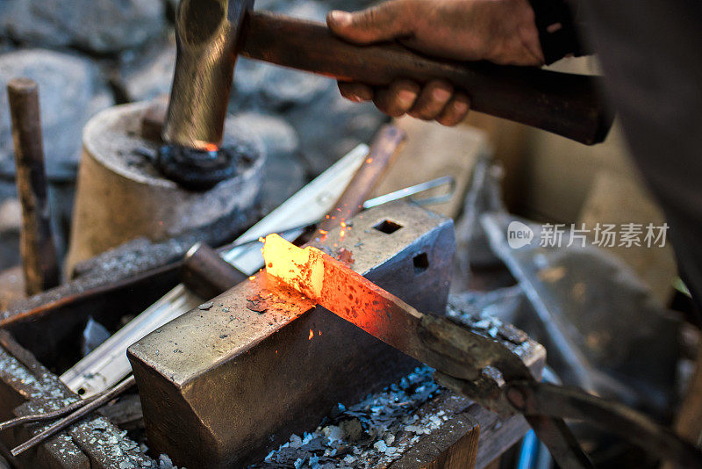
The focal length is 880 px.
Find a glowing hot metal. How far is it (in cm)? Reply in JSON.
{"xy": [362, 303], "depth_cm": 70.6}
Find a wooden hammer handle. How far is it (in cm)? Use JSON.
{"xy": [399, 61], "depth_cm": 82.2}
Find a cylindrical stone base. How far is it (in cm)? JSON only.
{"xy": [143, 190], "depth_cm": 112.0}
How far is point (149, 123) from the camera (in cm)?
123.5
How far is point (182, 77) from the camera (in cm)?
79.7
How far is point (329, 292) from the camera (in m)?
0.722
